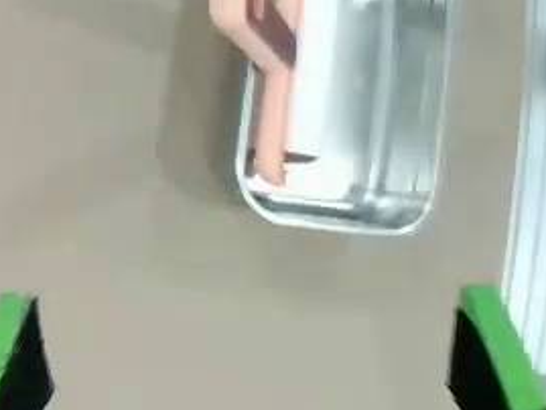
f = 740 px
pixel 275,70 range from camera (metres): 0.366
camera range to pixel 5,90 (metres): 0.377
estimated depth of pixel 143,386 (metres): 0.420
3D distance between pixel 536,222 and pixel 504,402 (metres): 0.667
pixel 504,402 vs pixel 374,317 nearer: pixel 504,402
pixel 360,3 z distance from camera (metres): 0.463
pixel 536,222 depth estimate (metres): 0.737
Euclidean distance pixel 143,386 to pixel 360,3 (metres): 0.275
